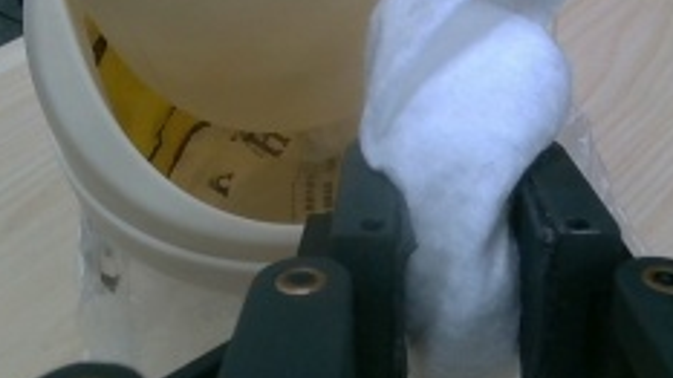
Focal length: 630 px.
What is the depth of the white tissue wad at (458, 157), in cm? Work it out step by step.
True span: about 2.4 cm
Edges: (363, 149), (530, 164)
Span in the image = sqrt((530 - 363)^2 + (164 - 149)^2) = 168 px
Depth = focal length * true span / span in the image = 630 * 2.4 / 168 = 9.0 cm
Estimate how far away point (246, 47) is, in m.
0.144
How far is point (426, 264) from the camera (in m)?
0.086
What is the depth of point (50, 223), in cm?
28.0
